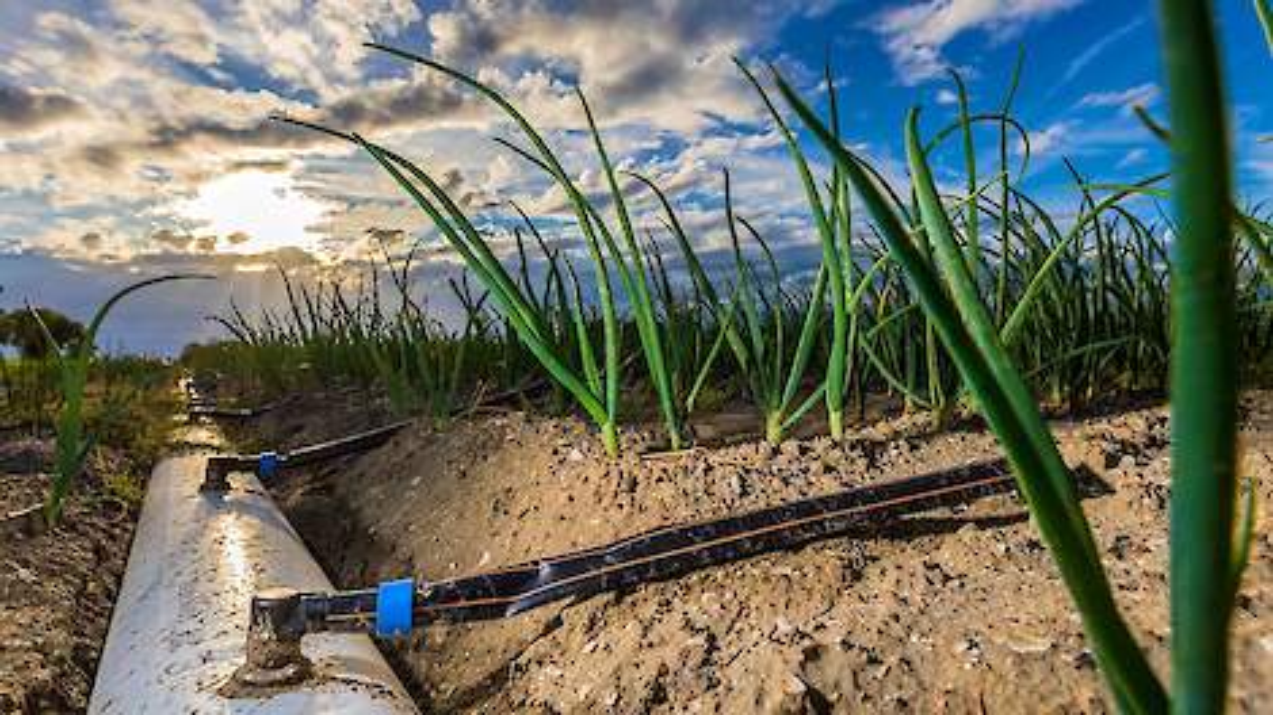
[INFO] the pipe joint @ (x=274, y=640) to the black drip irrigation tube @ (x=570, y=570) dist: 148 millimetres
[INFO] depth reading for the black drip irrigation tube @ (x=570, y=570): 651 millimetres
